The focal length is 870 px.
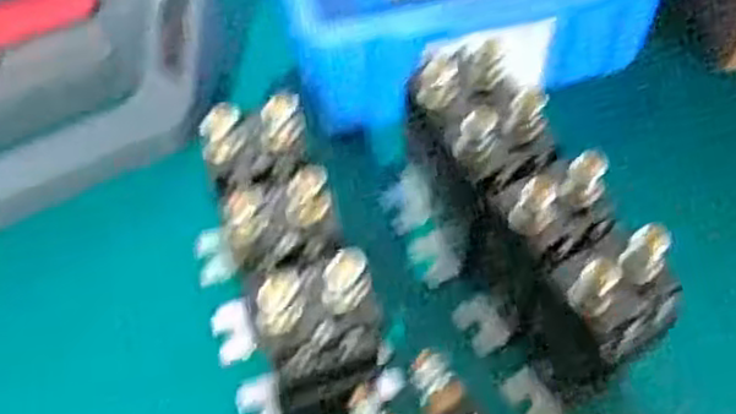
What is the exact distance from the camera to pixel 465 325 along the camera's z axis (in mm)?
350

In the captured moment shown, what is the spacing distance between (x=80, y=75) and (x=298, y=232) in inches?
5.53

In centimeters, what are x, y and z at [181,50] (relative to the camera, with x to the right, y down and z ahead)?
(-7.6, -6.5, 35.8)

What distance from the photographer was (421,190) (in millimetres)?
374

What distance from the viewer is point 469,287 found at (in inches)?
13.97

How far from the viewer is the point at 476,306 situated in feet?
1.147

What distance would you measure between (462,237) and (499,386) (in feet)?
0.204

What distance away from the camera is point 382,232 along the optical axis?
38.0 cm

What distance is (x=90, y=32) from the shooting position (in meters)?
0.366

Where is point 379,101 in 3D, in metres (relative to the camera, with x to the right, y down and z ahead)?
(0.005, -0.047, 0.382)

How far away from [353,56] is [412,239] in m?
0.084

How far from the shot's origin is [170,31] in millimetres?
360

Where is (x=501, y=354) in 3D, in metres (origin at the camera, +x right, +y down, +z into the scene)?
(0.052, 0.056, 0.340)

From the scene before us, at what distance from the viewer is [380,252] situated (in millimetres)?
380

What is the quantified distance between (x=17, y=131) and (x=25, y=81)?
21mm

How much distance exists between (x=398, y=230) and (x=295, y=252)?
0.095m

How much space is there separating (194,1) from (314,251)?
0.132 metres

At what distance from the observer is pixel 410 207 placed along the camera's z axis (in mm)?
376
